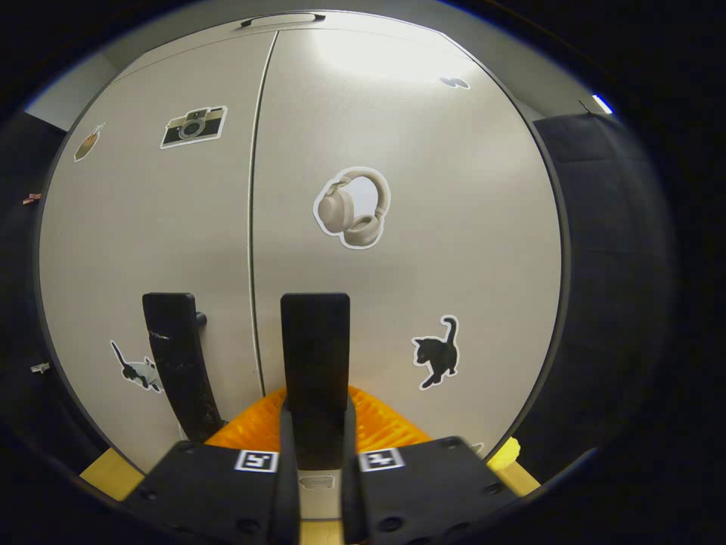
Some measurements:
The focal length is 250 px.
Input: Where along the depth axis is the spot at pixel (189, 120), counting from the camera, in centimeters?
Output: The spot at pixel (189, 120) sits about 11.3 centimeters away.
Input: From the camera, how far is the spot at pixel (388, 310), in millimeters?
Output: It's about 146 millimeters away.
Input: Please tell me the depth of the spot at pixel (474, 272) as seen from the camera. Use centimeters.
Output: The spot at pixel (474, 272) sits about 15.7 centimeters away.
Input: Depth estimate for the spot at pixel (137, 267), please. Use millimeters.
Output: 112 millimeters from the camera.
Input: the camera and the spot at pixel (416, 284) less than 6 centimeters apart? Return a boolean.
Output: false
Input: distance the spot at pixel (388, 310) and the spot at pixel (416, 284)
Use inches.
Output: It's about 1.0 inches.
